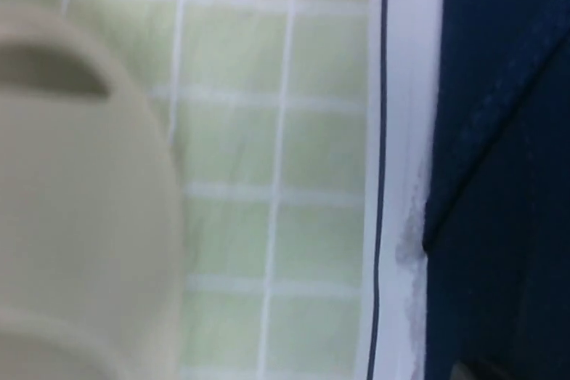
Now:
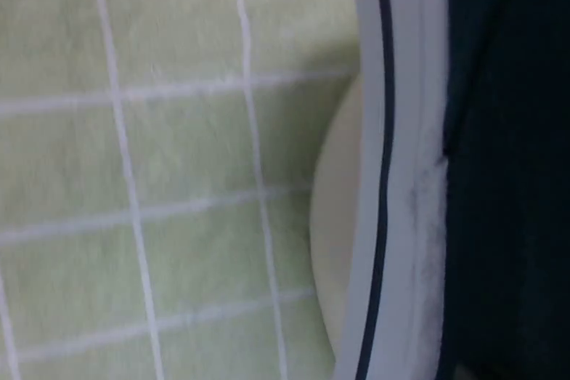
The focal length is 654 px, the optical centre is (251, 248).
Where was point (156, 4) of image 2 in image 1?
out of view
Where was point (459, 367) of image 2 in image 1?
on the gripper
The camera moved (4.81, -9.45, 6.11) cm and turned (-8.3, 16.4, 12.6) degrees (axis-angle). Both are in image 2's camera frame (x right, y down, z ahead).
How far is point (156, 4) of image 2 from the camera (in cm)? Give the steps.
Match in image 1: out of view, so can't triangulate
Estimated depth ~ 23.2 cm
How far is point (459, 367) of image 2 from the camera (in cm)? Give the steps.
Match in image 1: it moves with the camera, so can't triangulate
Estimated depth ~ 11.4 cm
